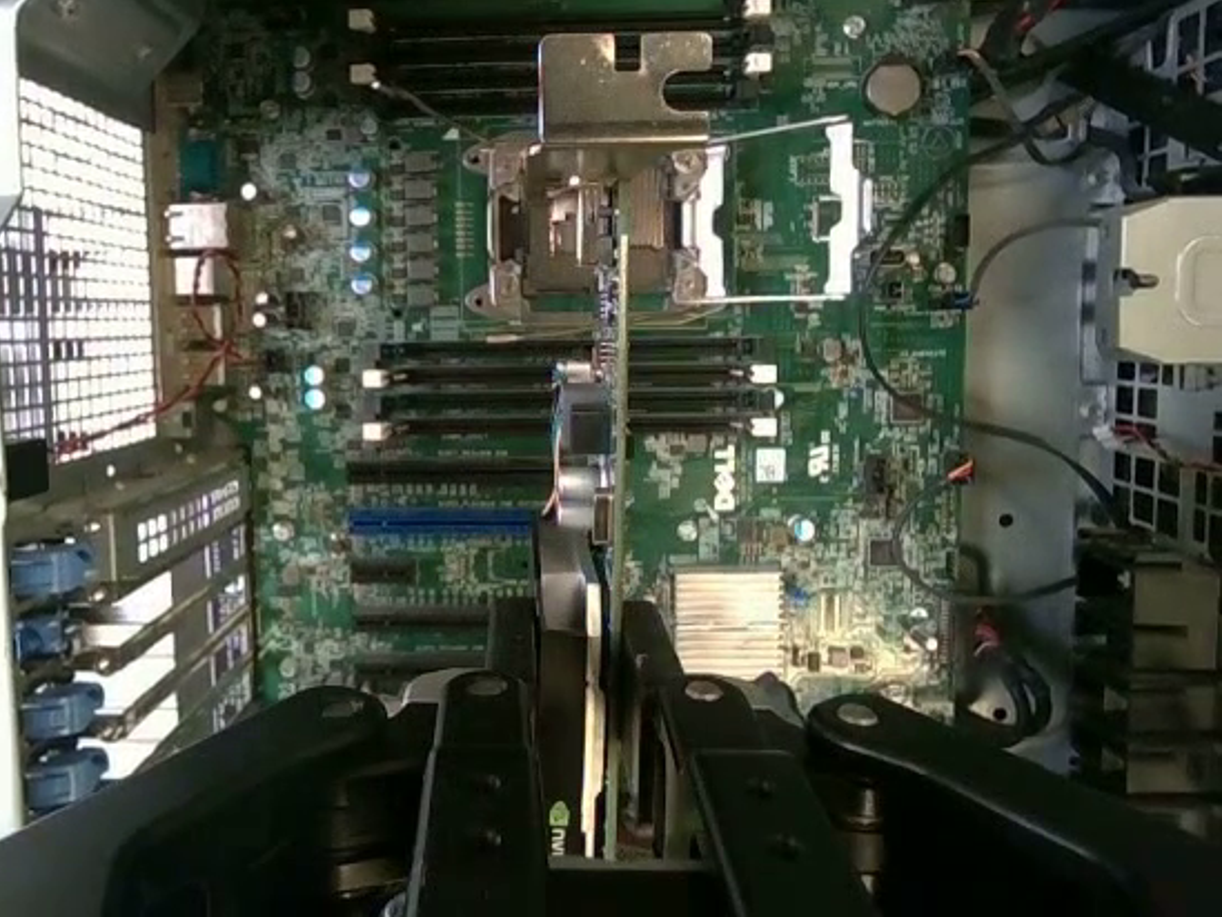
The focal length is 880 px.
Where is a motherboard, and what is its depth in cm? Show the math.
Pixel: (408, 299)
Edge pixels: (237, 349), (962, 349)
Apparent size = 962 - 237 = 725 px
Physical size ≈ 28.5 cm
Depth = focal length · physical size / apparent size = 880 · 28.5 / 725 = 34.6 cm
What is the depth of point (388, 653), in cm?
36.1
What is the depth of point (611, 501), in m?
0.149
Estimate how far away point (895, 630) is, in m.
0.345
